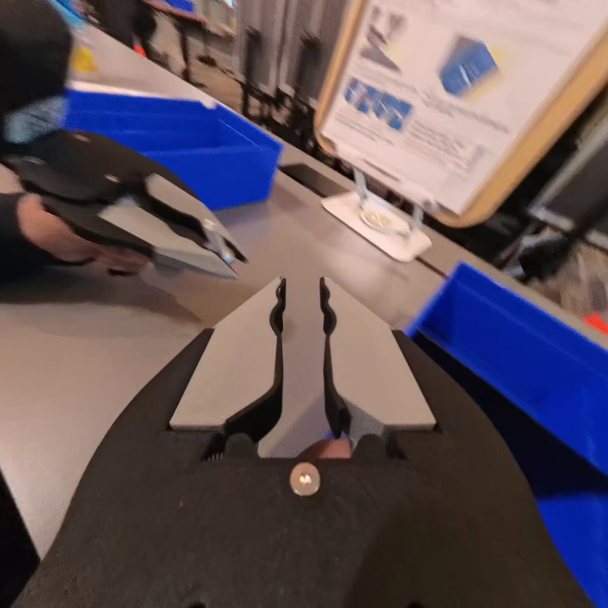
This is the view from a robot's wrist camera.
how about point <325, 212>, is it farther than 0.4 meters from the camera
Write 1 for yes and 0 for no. 1
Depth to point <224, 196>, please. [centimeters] Maybe 44.0 centimeters.
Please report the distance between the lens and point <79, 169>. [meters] 0.186 meters.
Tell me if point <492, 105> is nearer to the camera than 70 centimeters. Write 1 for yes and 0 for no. 1
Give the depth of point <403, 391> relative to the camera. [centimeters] Around 7.2 centimeters.
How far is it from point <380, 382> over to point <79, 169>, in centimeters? About 24.9 centimeters, straight-line.
